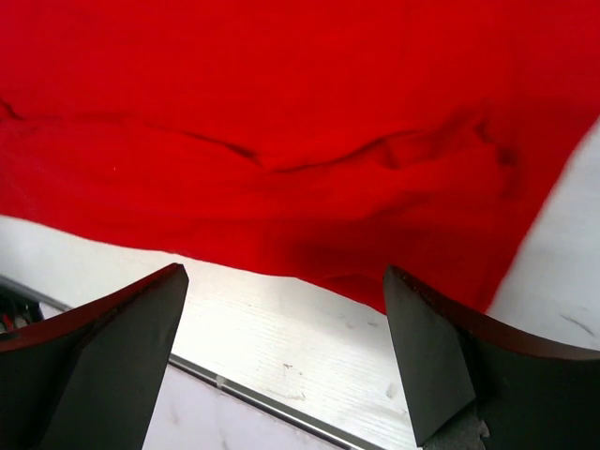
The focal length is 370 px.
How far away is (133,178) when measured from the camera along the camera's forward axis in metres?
0.259

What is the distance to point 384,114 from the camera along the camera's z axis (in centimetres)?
16.7

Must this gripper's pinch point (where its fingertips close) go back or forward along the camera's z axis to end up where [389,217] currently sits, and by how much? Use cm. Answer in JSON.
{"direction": "forward", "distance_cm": 3.6}

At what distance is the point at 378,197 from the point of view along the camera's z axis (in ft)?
0.604

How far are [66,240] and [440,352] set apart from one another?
1.213 feet

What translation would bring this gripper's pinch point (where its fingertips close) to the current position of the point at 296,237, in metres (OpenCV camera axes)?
(0.004, -0.013, 0.064)

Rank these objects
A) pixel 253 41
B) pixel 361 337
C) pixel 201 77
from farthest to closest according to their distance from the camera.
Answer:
pixel 361 337
pixel 201 77
pixel 253 41

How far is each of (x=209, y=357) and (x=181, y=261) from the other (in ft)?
0.309

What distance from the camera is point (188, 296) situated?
0.295 meters

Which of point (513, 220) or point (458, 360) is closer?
point (458, 360)

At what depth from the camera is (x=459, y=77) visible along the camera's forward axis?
0.488ft

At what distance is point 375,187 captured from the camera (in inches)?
7.18

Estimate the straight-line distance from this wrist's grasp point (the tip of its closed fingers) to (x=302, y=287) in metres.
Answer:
0.089

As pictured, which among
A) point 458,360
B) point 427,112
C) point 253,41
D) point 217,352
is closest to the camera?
point 458,360

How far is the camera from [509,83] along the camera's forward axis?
14.2 centimetres

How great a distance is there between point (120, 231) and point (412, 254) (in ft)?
0.754

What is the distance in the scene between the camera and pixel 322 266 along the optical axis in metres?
0.211

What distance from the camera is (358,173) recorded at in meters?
0.184

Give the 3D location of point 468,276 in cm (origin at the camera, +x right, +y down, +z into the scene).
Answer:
(8.2, 2.2, 17.9)

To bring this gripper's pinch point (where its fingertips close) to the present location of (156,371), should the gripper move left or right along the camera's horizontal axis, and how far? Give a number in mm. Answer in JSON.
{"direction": "left", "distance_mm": 40}

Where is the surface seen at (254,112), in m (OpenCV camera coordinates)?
(-0.025, -0.064, 0.200)

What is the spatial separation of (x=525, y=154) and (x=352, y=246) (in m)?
0.091

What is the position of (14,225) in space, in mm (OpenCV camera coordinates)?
(-307, -6, 389)

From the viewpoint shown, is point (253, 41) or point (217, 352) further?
point (217, 352)

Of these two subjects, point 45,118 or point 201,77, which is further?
point 45,118

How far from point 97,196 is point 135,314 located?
0.228 metres

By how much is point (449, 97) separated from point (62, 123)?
27.5cm
